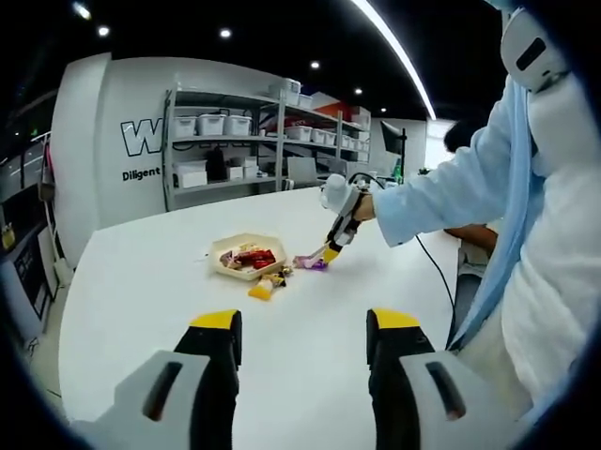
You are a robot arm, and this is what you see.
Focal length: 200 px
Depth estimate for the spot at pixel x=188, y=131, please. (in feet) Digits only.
5.6
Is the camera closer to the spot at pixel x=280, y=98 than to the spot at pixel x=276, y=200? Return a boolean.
false
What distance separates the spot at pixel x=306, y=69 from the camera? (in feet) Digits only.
9.7
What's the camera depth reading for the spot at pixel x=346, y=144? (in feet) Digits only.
13.3
